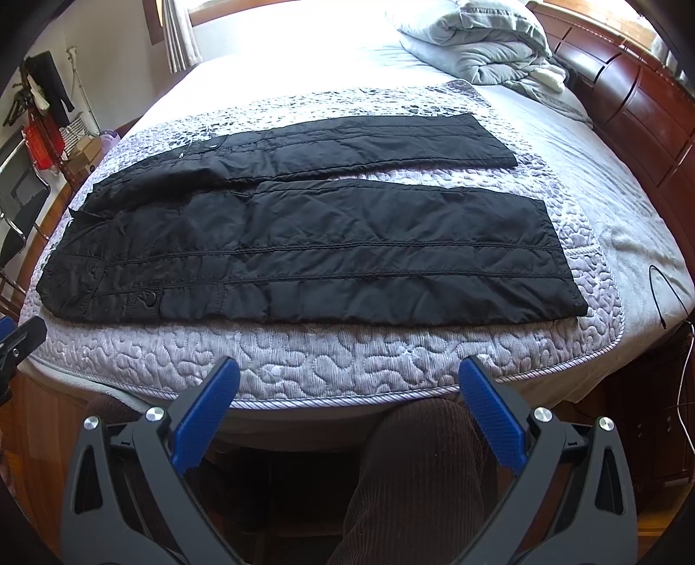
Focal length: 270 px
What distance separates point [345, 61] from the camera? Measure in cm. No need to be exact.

81 cm

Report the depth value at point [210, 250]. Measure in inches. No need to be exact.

12 in

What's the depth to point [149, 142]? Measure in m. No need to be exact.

0.53 m

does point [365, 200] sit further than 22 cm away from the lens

yes

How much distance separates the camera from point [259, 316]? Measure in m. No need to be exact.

0.26 m

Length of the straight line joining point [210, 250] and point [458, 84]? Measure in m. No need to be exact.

0.83 m

